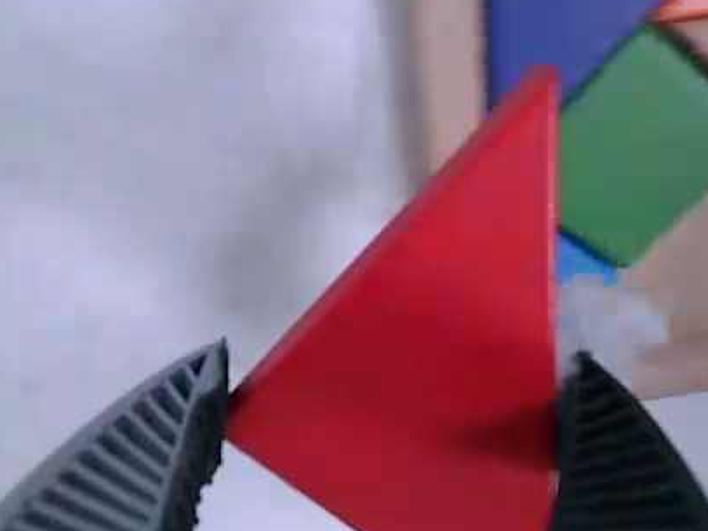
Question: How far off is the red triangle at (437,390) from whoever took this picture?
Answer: 11.3 cm

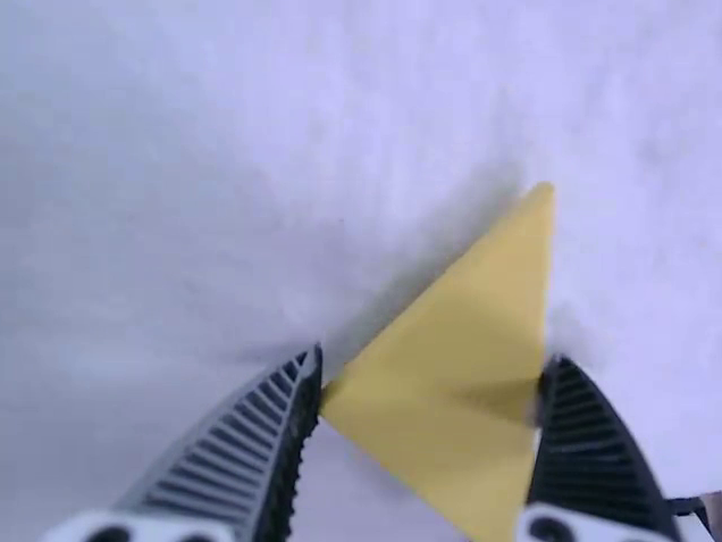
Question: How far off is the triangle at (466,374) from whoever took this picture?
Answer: 11.3 cm

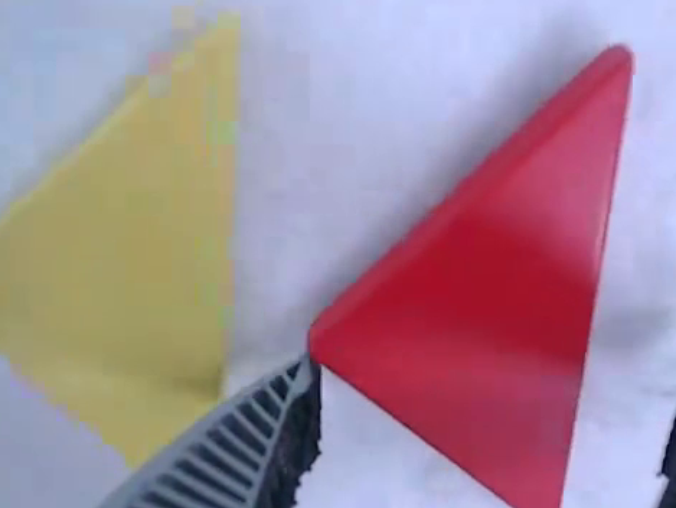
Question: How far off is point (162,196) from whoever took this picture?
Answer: 10.3 cm

